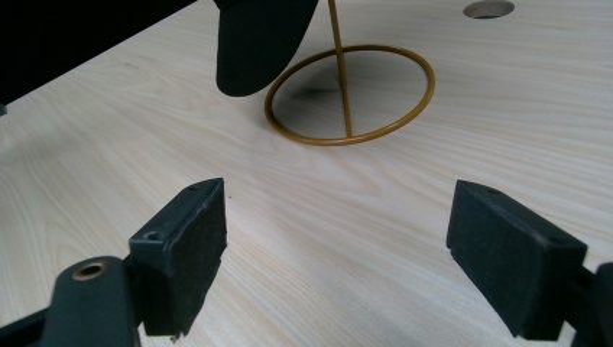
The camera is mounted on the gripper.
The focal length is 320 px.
Guess how far the spot at column 120, row 313 is from the lens. In mm, please.
Answer: 50
Is the spot at column 444, row 285 farther from the camera than the spot at column 570, row 33?
Answer: no
Could you check if the spot at column 521, row 180 is closer to the camera than 500 mm?
Answer: yes
From where the camera sits, does the spot at column 499, row 285 lie nearer than the spot at column 125, row 155?
Answer: yes
How far is the spot at column 337, row 25 from where the picture was taken, in mm?
Answer: 257
Say how far the spot at column 499, row 285 is from the spot at column 120, row 313. In mm, please.
Answer: 83
